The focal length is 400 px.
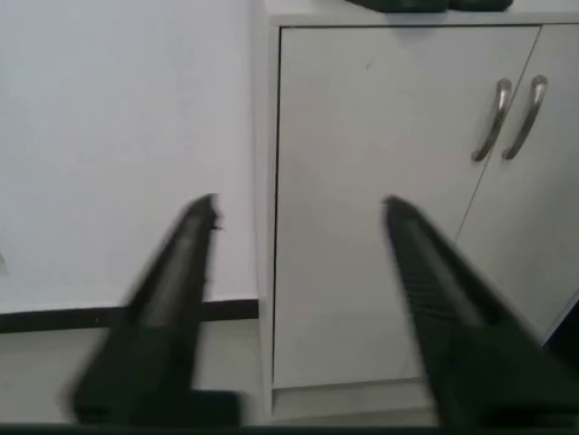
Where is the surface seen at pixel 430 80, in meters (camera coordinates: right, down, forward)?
(0.128, -0.125, 0.365)

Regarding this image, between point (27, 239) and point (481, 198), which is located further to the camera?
point (27, 239)

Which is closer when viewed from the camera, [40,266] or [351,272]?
[351,272]

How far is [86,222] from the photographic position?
0.707 meters

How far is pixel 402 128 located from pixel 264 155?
5.42 inches

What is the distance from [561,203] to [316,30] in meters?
0.384

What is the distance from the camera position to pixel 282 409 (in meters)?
0.765

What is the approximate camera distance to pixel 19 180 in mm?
638

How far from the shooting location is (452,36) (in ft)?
1.128

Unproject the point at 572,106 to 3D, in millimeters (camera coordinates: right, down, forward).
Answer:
(289, -113, 411)

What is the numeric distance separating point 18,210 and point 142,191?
0.740ft

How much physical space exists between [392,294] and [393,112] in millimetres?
276

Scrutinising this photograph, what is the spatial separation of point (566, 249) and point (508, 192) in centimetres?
16.4

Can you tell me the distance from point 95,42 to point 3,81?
0.152m

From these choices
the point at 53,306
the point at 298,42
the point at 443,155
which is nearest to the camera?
the point at 298,42

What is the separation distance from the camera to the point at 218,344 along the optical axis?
33.84 inches

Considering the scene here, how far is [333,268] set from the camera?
19.72 inches

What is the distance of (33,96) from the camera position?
0.565 metres

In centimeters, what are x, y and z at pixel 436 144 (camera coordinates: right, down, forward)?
(15.0, -7.5, 41.0)

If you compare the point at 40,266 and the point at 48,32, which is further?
the point at 40,266

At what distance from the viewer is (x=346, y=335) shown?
602 mm

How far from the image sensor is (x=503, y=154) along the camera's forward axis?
430 mm

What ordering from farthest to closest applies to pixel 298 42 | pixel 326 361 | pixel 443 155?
pixel 326 361 → pixel 443 155 → pixel 298 42
